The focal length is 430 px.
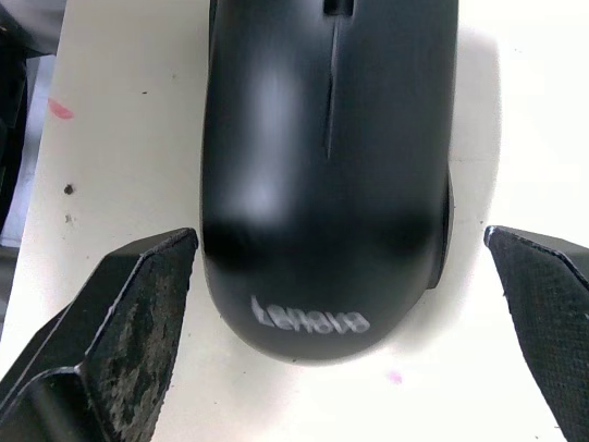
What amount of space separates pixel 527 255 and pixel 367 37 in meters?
0.058

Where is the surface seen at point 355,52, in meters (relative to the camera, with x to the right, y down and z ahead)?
(0.014, -0.037, 0.094)

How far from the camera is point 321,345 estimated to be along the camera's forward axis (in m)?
0.101

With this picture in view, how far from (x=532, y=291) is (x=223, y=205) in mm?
69

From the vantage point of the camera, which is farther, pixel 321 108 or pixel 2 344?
pixel 2 344

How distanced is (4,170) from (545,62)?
32.6 cm

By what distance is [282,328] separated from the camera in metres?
0.100

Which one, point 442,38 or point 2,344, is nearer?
point 442,38

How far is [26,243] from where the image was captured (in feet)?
0.450

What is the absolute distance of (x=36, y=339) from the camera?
6.1cm

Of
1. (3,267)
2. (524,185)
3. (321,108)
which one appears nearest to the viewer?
(321,108)

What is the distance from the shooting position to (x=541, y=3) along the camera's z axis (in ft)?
0.394

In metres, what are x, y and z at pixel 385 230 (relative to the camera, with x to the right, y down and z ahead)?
(0.020, 0.002, 0.092)

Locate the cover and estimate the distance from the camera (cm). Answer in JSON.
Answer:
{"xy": [328, 150], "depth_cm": 9.3}

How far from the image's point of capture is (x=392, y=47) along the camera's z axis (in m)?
0.095

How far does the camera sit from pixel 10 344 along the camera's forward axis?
13.7 cm

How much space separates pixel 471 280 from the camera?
0.396 feet

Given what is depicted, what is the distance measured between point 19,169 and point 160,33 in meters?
0.236
